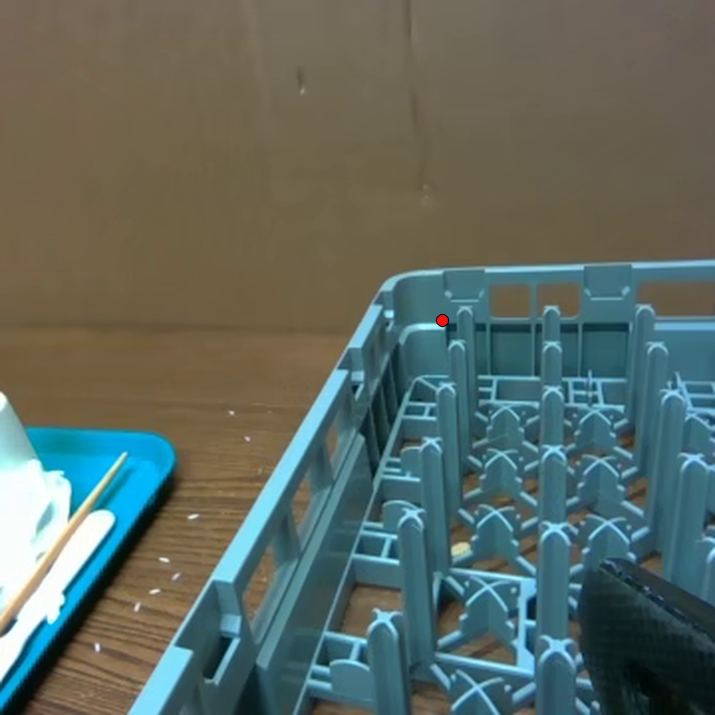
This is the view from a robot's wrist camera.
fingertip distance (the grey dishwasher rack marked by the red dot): 0.406 m
